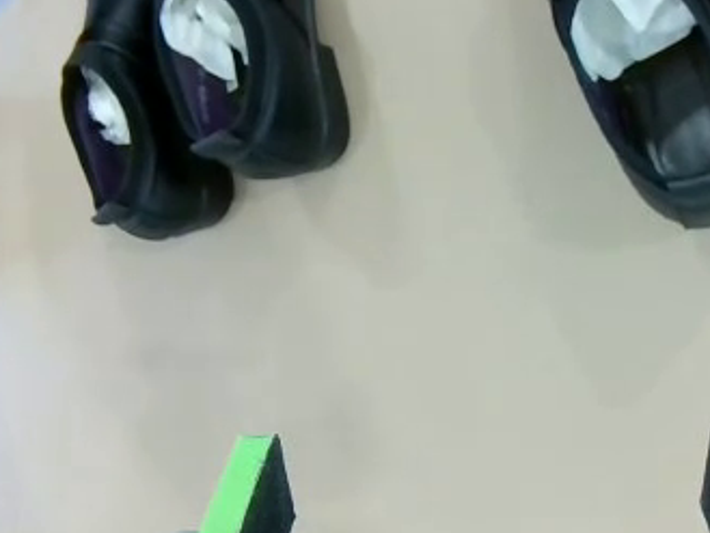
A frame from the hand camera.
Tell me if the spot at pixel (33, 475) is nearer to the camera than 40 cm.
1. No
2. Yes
1
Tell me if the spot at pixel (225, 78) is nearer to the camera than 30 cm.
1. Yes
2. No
2
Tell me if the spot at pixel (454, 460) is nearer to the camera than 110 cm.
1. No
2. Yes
2
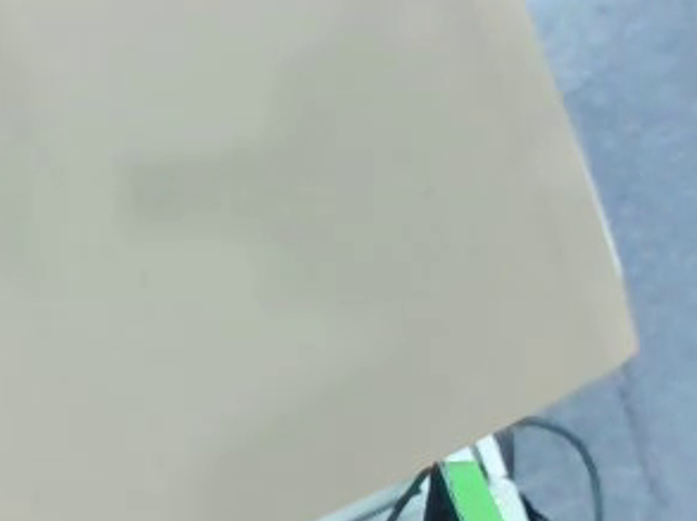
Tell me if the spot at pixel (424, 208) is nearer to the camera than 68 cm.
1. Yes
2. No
1
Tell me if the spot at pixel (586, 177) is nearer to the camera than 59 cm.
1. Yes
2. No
1
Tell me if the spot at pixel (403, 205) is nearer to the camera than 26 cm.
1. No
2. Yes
1
